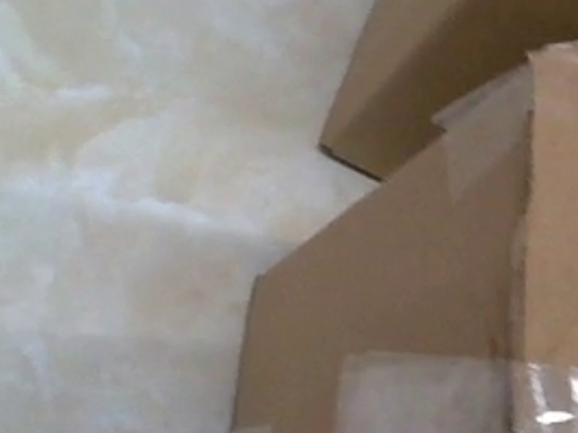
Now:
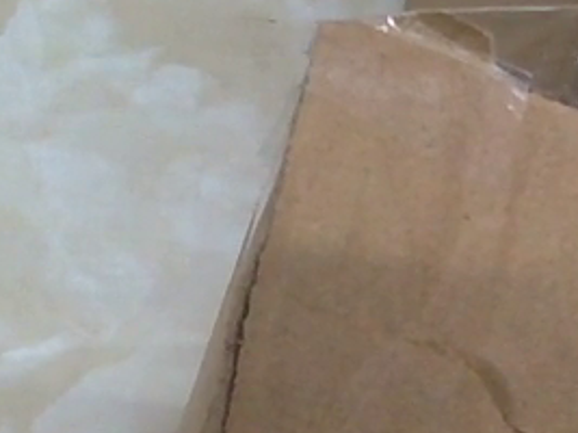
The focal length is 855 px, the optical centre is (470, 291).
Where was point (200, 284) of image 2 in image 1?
[226, 67]
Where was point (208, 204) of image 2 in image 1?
[241, 2]
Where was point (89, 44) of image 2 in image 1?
out of view
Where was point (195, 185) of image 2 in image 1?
out of view
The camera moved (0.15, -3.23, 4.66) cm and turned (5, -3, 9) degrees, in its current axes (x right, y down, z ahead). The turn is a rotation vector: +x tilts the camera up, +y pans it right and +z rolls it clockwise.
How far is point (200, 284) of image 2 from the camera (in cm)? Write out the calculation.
In image 1: (226, 67)
Lens distortion: small
Without the rotation = (226, 67) rotated by (-5, 3, -9) degrees = (252, 183)
Parallax in y = 183 - 284 = -101 px
Pixels from centre = 183 - 291 = -108 px
Depth = (focal length * move down - pixels from centre * move ahead) / parallax = (855 * (-3.23) - (-108) * 4.66) / (-101) = (-2761.65 - (-503.28)) / (-101) = -2258.37 / (-101) = 22.4 cm
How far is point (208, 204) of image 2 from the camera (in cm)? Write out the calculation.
In image 1: (241, 2)
Lens distortion: small
Without the rotation = (241, 2) rotated by (-5, 3, -9) degrees = (258, 120)
Parallax in y = 120 - 204 = -84 px
Pixels from centre = 120 - 291 = -171 px
Depth = (focal length * move down - pixels from centre * move ahead) / parallax = (855 * (-3.23) - (-171) * 4.66) / (-84) = (-2761.65 - (-796.86)) / (-84) = -1964.79 / (-84) = 23.4 cm
